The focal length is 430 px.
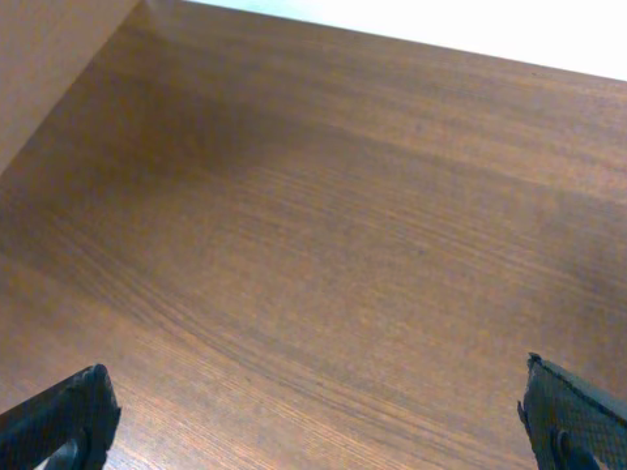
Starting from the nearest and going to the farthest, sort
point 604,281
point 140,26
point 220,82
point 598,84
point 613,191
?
1. point 604,281
2. point 613,191
3. point 598,84
4. point 220,82
5. point 140,26

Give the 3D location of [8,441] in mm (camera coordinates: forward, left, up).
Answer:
(65, 46, -31)

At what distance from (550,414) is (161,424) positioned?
1.230 ft

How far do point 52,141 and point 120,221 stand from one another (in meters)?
0.180

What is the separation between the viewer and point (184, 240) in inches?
18.00

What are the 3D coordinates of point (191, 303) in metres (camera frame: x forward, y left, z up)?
(0.425, 0.121, -0.068)

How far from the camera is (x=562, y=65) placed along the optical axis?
0.456 metres

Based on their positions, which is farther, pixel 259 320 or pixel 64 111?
pixel 64 111

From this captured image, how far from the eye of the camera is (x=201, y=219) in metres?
0.464

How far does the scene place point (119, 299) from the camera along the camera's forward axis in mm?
442

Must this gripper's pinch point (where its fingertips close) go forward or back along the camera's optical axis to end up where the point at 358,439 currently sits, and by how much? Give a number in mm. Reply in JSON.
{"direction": "forward", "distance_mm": 250}

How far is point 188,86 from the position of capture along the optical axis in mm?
555

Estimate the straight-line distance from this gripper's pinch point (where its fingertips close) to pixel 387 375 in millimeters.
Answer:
286

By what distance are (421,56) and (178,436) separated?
0.480 meters

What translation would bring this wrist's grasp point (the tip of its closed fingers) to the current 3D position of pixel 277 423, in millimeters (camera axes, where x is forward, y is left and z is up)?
(267, 32, -128)

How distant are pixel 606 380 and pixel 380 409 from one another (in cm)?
18.1

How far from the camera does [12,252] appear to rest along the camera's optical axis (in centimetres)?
49.5

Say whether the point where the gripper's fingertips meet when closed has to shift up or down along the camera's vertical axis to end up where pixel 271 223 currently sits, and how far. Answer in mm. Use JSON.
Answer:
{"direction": "up", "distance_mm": 45}

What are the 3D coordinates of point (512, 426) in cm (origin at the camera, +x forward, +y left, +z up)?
(32.7, -15.7, -15.1)

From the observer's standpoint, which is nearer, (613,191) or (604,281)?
(604,281)

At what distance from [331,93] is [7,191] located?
42.3 centimetres

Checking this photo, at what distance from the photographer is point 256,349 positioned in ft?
1.290

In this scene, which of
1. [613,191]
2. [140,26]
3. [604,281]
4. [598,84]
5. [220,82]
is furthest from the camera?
[140,26]

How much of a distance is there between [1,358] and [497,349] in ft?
1.591

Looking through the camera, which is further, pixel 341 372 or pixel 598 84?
pixel 598 84

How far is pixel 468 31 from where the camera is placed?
1.548 ft

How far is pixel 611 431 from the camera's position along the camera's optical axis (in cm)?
6.6
